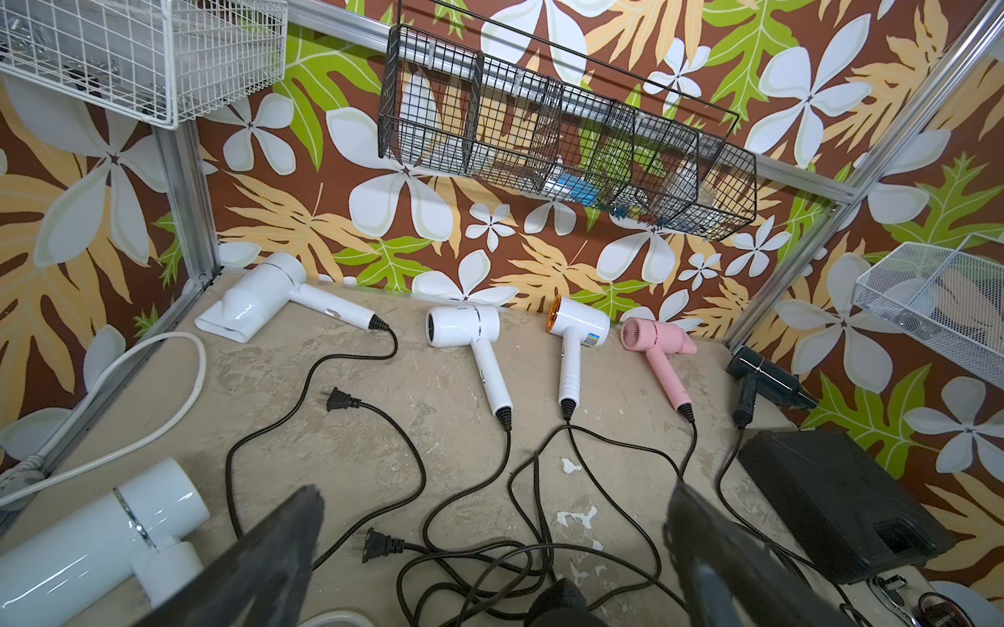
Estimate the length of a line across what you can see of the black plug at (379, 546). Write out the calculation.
True size ≈ 4.0 cm
Opposite edges: (363, 544), (403, 550)
Size in the image = √((403 - 363)² + (550 - 544)²) = 40 px
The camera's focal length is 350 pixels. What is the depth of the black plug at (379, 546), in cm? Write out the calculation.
Depth = focal length · true size / size in the image = 350 · 4.0 / 40 = 35.0 cm
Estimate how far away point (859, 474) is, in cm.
56.4
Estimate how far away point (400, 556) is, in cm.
36.6
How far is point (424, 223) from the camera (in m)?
0.659
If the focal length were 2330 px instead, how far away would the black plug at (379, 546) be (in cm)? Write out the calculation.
Depth = focal length · true size / size in the image = 2330 · 4.0 / 40 = 233.0 cm
